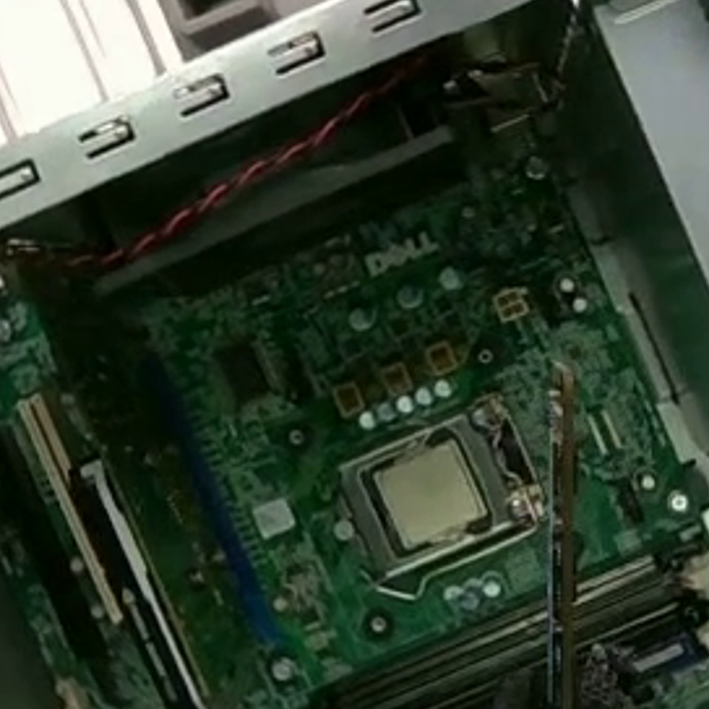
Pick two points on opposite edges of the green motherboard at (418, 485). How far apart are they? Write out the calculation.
Real size ≈ 24.3 cm
Endpoints: (23, 607), (656, 412)
Apparent size = √((656 − 23)² + (607 − 412)²) = 662 px
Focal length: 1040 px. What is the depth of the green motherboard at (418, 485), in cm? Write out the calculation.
Distance = focal length × real size / apparent size = 1040 × 24.3 / 662 = 38.2 cm
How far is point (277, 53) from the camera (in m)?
0.22
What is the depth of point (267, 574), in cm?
37.7
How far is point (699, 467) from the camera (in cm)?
38.7
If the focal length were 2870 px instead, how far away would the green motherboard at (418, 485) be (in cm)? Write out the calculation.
Distance = focal length × real size / apparent size = 2870 × 24.3 / 662 = 105.3 cm
